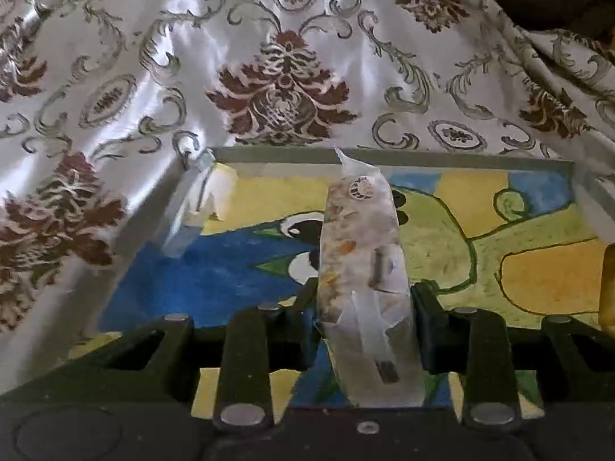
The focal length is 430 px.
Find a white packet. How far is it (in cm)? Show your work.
Position in the image: (365, 296)
Edge pixels: (318, 289), (406, 273)
Size in the image = sqrt((406 - 318)^2 + (289 - 273)^2) = 89 px
Real size ≈ 2.8 cm
Distance = focal length * real size / size in the image = 430 * 2.8 / 89 = 13.5 cm
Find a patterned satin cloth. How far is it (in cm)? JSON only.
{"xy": [57, 121], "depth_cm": 35.2}
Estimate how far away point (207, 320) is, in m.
0.237
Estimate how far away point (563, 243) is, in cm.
33.2
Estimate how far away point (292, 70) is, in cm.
48.9
